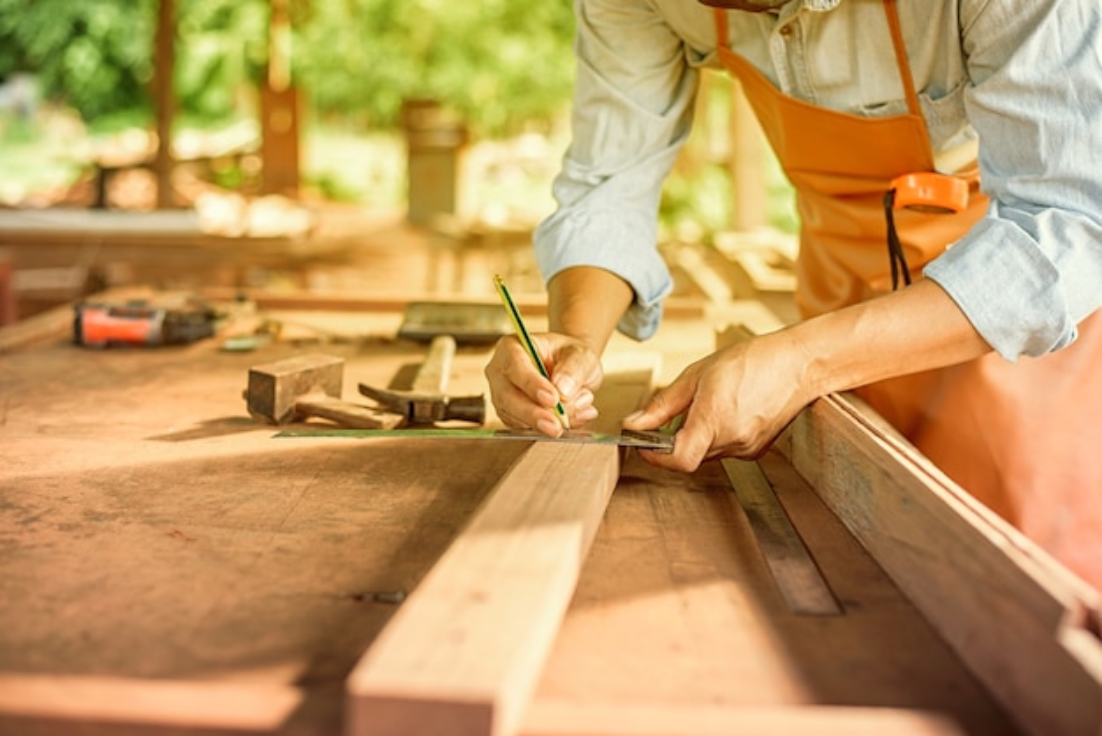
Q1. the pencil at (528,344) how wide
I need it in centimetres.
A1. 0.8

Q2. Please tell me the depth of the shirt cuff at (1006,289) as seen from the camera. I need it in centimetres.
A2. 133.7

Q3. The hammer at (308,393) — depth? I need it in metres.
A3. 1.576

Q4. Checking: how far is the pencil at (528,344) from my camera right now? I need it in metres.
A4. 1.431

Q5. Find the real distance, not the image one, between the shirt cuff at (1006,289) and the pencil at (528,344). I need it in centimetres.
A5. 38.6

